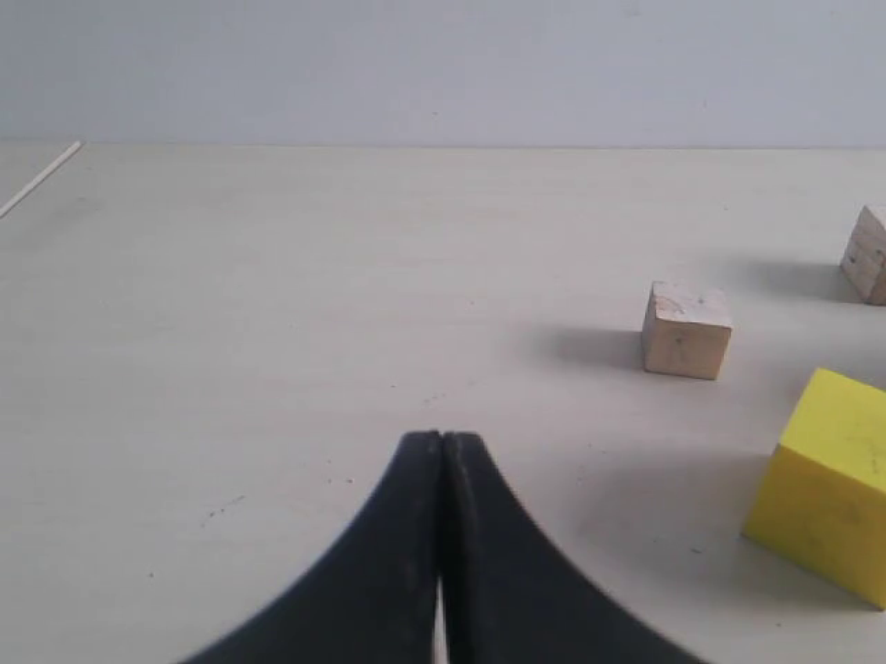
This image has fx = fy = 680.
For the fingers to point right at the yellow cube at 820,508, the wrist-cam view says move down.
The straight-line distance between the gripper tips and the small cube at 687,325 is 28.9cm.
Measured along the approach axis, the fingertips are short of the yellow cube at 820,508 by 12.9cm.
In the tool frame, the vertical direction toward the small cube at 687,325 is down.
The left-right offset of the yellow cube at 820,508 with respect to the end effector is 15.1cm to the right.
